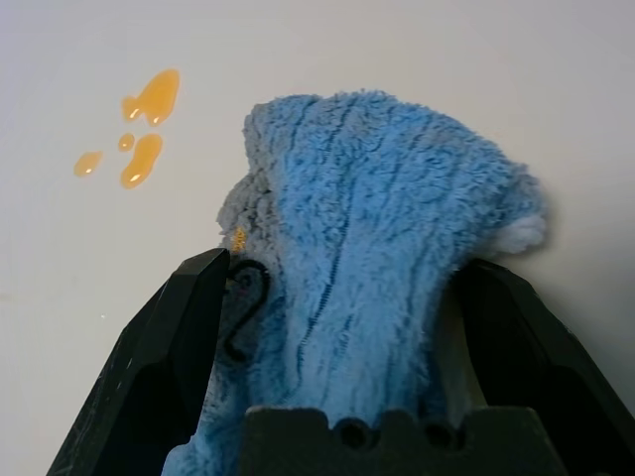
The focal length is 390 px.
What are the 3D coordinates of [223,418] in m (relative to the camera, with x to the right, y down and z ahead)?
(-0.024, 0.050, 0.107)

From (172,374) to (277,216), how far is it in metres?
0.056

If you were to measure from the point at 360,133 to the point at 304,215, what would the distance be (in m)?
0.029

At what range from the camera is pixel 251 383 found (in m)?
0.109

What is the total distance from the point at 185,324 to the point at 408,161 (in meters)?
0.071

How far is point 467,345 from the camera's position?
0.369 ft

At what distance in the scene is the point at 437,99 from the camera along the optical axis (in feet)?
0.425

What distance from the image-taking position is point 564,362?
0.076 m

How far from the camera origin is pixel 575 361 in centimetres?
7.6

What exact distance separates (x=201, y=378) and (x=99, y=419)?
32 millimetres

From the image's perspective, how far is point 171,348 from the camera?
0.249ft

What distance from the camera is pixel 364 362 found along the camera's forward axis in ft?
0.320

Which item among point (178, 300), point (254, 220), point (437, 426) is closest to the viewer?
point (437, 426)

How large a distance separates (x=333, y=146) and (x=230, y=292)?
2.09 inches

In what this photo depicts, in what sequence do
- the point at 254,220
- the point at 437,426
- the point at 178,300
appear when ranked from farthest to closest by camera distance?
the point at 254,220
the point at 178,300
the point at 437,426

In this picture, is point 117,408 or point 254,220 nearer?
point 117,408

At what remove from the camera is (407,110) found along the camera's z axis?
113 mm

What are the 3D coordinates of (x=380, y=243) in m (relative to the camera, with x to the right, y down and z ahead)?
(0.018, 0.002, 0.104)

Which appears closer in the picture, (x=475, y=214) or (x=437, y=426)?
(x=437, y=426)

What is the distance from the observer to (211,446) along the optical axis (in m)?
0.105

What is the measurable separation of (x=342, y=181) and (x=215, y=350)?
0.061 m

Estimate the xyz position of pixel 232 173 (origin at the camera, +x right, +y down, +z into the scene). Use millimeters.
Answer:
(-31, -25, 153)

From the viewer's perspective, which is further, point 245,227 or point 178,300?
point 245,227
